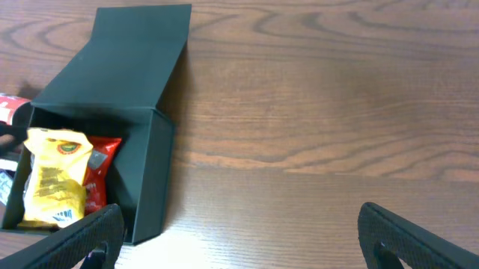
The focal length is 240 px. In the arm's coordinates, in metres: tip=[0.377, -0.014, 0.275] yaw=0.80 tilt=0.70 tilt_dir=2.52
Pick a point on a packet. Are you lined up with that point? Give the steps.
Packet: pixel (60, 146)
Going straight down, the gripper lands at: (260, 205)
Error right in the image ≈ -0.268 m
Error up in the image ≈ 0.076 m
Image right, in the arm's axes = (cos(yaw), sin(yaw)) = (cos(0.80), sin(0.80)) = (0.697, 0.717)
Image up, in the arm's axes = (-sin(yaw), cos(yaw)) = (-0.717, 0.697)
Move = error right × image right + error up × image up = -0.268 × (0.697, 0.717) + 0.076 × (-0.717, 0.697) = (-0.241, -0.139) m
New position = tip + move = (0.377, -0.014) + (-0.241, -0.139) = (0.136, -0.153) m
Length of the move = √((-0.241)² + (-0.139)²) = 0.278 m
Lined up (within 0.02 m)? 0.278 ≥ 0.02, so no
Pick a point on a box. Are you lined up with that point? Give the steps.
Box: pixel (99, 99)
Going straight down, the gripper lands at: (260, 205)
Error right in the image ≈ -0.230 m
Error up in the image ≈ 0.148 m
Image right, in the arm's axes = (cos(yaw), sin(yaw)) = (cos(0.80), sin(0.80)) = (0.697, 0.717)
Image up, in the arm's axes = (-sin(yaw), cos(yaw)) = (-0.717, 0.697)
Move = error right × image right + error up × image up = -0.230 × (0.697, 0.717) + 0.148 × (-0.717, 0.697) = (-0.266, -0.062) m
New position = tip + move = (0.377, -0.014) + (-0.266, -0.062) = (0.111, -0.076) m
Length of the move = √((-0.266)² + (-0.062)²) = 0.273 m
Lined up (within 0.02 m)? 0.273 ≥ 0.02, so no
